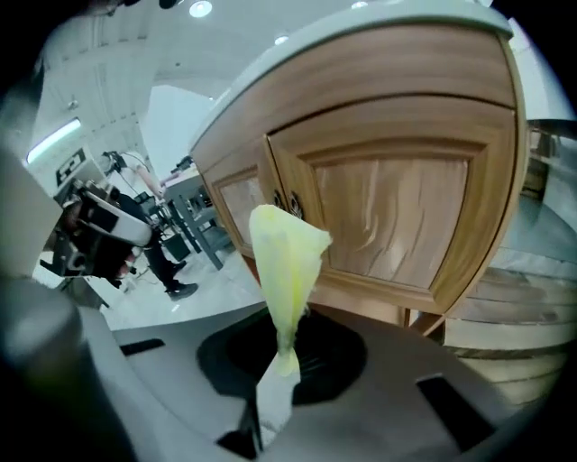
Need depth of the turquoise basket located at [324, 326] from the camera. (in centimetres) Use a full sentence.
There isn't a turquoise basket in this view.
How far from the camera would you say the brown wooden cabinet located at [388, 217] is? (in centimetres) Use a full sentence.
Along the camera's viewing axis, the brown wooden cabinet located at [388, 217] is 13.2 centimetres out.
camera to the point at [246, 270] distance pls
(in centimetres) Use a full sentence.
In this image, the depth of the point at [246, 270] is roughly 98.4 centimetres.
